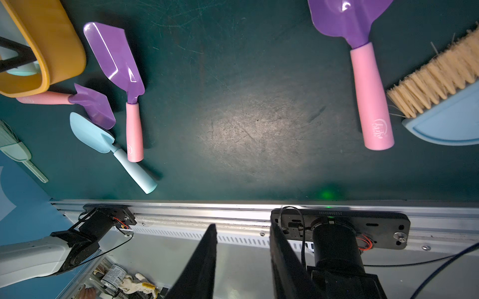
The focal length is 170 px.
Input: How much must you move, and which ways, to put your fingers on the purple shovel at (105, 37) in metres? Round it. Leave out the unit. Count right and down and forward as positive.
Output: -0.18, -0.10, 0.19
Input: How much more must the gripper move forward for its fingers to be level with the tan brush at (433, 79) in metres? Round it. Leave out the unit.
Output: 0.10
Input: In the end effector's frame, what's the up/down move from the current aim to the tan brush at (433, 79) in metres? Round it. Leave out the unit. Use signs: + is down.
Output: -0.07
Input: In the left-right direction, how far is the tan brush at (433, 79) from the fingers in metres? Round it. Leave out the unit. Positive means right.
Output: 0.18
